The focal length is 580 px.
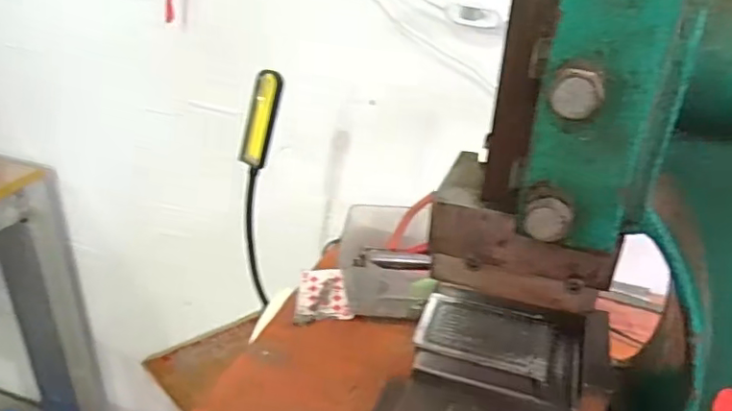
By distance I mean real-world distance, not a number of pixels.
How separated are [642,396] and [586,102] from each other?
0.846 feet

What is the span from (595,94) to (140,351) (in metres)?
1.069

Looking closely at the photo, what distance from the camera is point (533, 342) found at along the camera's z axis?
15.12 inches

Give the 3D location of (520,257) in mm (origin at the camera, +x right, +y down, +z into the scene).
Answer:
(86, 29, 324)

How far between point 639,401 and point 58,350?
3.224 feet

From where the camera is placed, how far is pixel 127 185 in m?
1.013

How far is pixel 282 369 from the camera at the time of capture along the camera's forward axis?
1.704 ft

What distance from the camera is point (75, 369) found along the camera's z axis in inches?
41.47

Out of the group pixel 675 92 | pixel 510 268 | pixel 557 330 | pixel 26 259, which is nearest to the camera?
pixel 675 92

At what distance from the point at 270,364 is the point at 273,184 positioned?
0.344 m

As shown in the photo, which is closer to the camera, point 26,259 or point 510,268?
point 510,268

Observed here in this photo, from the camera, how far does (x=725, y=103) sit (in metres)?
0.251

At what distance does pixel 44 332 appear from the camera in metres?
1.008

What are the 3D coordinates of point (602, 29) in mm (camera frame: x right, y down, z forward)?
(86, -64, 210)

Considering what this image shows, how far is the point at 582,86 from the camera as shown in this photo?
0.203m

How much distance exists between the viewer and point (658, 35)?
8.07 inches

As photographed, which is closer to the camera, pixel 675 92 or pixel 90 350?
pixel 675 92

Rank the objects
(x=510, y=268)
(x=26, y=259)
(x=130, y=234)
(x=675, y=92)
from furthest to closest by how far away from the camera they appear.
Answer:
1. (x=130, y=234)
2. (x=26, y=259)
3. (x=510, y=268)
4. (x=675, y=92)

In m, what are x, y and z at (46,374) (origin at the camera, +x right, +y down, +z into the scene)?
(-0.598, 0.316, 1.083)

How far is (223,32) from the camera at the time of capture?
0.737 metres

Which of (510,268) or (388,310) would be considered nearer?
(510,268)

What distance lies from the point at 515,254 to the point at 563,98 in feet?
0.440

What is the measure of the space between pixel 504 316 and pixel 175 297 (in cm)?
81.9
